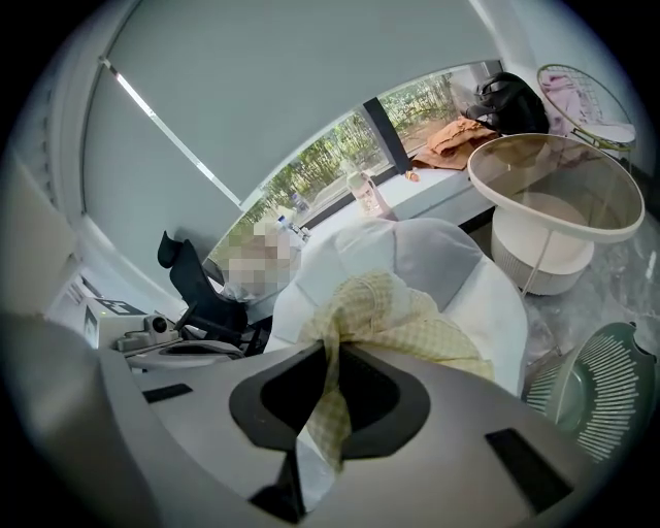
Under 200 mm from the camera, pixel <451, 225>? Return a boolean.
false
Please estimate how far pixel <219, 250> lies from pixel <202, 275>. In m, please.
0.314 m
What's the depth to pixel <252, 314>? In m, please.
1.114 m
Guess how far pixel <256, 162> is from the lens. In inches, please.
25.4 in
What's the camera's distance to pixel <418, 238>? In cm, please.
41.5 cm
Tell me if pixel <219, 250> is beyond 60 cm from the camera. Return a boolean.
true
